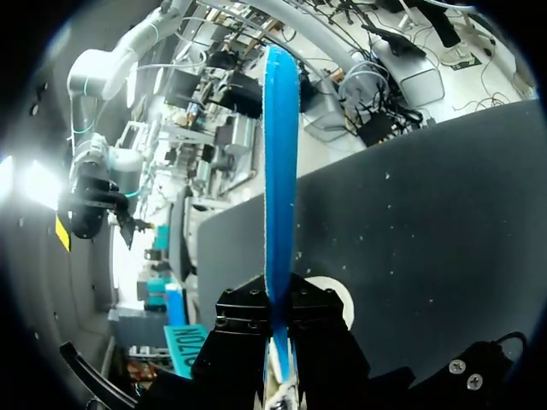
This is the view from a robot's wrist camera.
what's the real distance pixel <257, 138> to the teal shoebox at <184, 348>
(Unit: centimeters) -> roughly 197.6 cm
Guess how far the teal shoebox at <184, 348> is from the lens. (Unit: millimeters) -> roughly 357 mm
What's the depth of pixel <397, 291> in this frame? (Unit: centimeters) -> roughly 12.2 cm
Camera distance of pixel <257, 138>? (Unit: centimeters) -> roughly 192.1 cm
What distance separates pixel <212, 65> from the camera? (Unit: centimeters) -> roughly 264.0 cm
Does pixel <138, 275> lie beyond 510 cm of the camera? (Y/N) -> N
